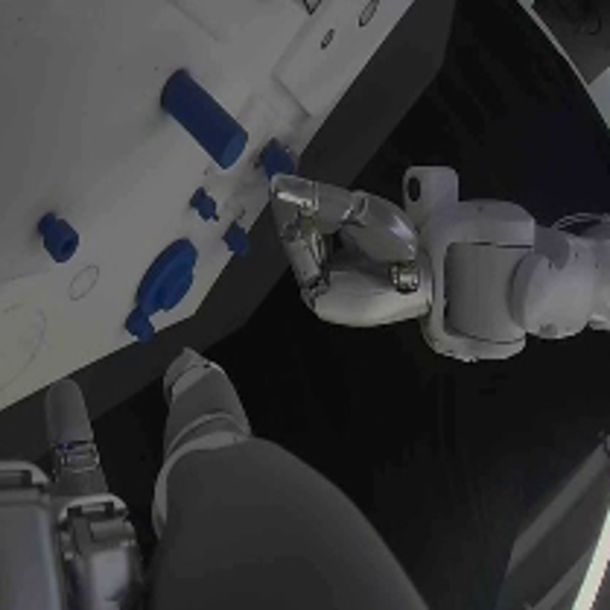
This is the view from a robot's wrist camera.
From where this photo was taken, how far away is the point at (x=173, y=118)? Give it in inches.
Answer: 7 in
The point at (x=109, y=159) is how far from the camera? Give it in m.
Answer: 0.16 m
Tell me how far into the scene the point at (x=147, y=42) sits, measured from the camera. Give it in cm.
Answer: 14 cm
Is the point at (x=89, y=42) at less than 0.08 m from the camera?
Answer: no
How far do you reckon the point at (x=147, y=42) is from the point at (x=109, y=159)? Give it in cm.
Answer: 5 cm
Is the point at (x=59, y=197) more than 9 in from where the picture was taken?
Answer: no
